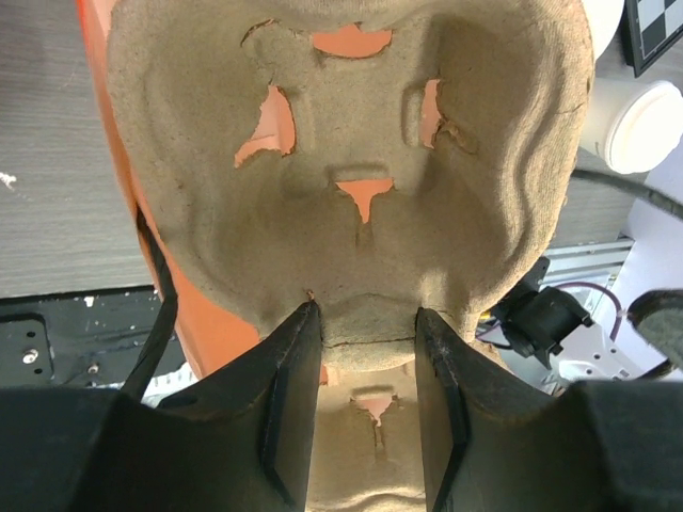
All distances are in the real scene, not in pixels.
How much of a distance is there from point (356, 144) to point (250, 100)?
0.035 m

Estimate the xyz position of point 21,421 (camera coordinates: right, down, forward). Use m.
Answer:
(-0.023, 0.012, 0.034)

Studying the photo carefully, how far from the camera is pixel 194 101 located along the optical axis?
111 millimetres

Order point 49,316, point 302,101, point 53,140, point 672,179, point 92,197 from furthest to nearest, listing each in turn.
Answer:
point 672,179, point 49,316, point 92,197, point 53,140, point 302,101

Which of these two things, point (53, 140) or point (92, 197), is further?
point (92, 197)

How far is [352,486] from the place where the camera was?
147mm

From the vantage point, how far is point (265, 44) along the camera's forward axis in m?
0.119

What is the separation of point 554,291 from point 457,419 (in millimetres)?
515

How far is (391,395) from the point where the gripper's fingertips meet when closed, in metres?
0.033

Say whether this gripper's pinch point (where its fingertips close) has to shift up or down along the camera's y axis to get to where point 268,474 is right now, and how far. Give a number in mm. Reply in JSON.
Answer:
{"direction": "down", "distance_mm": 17}

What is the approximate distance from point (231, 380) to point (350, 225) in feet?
0.244

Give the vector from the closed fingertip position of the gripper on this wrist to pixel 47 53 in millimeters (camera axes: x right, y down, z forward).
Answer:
(-199, -151, 164)

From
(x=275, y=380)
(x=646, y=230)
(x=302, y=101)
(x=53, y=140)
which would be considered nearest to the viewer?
(x=275, y=380)

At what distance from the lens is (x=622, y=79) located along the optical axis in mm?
540

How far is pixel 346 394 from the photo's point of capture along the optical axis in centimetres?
15.9

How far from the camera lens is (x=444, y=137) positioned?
133 mm

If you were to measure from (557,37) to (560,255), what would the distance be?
656 millimetres

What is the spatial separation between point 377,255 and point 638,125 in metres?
0.395

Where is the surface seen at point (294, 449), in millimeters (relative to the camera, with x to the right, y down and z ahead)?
(-10, 41, 99)

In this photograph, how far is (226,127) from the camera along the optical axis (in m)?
0.120

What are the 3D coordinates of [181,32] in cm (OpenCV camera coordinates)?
(-3.3, -4.7, 9.9)

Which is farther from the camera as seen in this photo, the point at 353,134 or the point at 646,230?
the point at 646,230

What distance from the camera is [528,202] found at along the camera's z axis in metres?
0.114

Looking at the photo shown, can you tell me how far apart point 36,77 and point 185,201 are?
0.912 ft

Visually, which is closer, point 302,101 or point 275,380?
point 275,380

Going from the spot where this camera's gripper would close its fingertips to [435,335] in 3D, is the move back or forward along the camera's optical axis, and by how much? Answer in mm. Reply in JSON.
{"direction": "back", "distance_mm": 39}

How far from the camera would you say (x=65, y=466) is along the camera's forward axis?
3.2 centimetres
